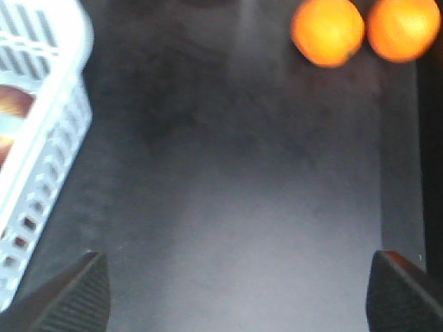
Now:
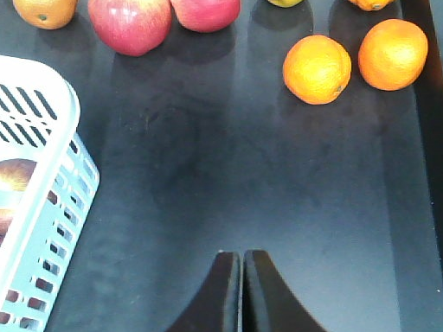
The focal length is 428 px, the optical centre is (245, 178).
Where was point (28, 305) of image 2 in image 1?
[13, 244]
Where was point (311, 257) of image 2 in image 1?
[304, 217]
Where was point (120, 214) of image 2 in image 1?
[111, 157]
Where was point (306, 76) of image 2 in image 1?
[318, 34]
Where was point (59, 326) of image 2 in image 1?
[41, 266]
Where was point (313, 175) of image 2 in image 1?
[311, 137]
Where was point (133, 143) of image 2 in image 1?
[127, 83]
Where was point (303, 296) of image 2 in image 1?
[292, 255]
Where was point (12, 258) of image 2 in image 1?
[10, 190]
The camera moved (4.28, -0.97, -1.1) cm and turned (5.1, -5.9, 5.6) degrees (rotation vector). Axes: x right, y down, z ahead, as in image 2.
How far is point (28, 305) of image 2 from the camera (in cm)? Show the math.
In image 1: (13, 244)
Lens distortion: small
Without the rotation = (13, 244) rotated by (-5.1, 5.9, -5.6) degrees = (72, 299)
Parallax in x = 72 - 28 = 44 px
Pixels from centre = 72 - 245 = -173 px
Depth = (focal length × move right - pixels from centre × move ahead) / parallax = (428 × 4.28 - (-173) × (-1.1)) / 44 = (1831.84 - 190.3) / 44 = 1641.54 / 44 = 37.3 cm
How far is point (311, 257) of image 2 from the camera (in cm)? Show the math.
In image 1: (304, 217)
Lens distortion: small
Without the rotation = (304, 217) rotated by (-5.1, 5.9, -5.6) degrees = (356, 249)
Parallax in x = 356 - 311 = 45 px
Pixels from centre = 356 - 245 = 111 px
Depth = (focal length × move right - pixels from centre × move ahead) / parallax = (428 × 4.28 - 111 × (-1.1)) / 45 = (1831.84 - (-122.1)) / 45 = 1953.94 / 45 = 43.4 cm
